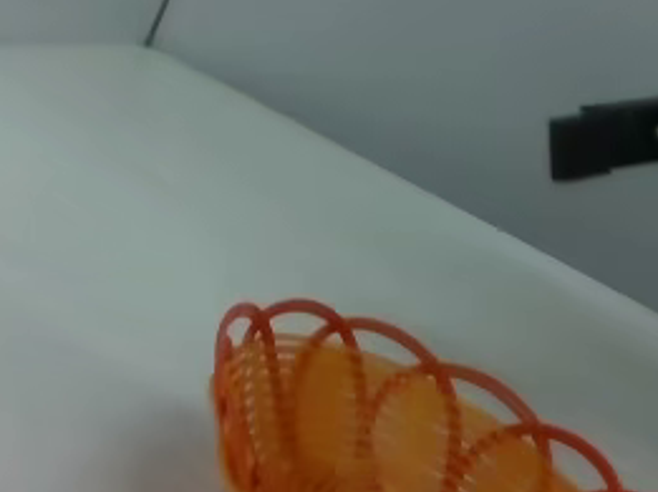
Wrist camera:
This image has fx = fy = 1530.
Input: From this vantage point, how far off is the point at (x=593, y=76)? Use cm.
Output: 88.0
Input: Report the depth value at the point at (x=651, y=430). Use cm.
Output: 65.6
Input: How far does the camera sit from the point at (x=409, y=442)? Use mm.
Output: 443
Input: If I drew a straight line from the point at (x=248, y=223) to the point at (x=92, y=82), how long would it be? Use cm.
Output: 15.9
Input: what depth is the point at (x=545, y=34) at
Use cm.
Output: 87.8
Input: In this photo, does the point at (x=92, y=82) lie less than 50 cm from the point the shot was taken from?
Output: No
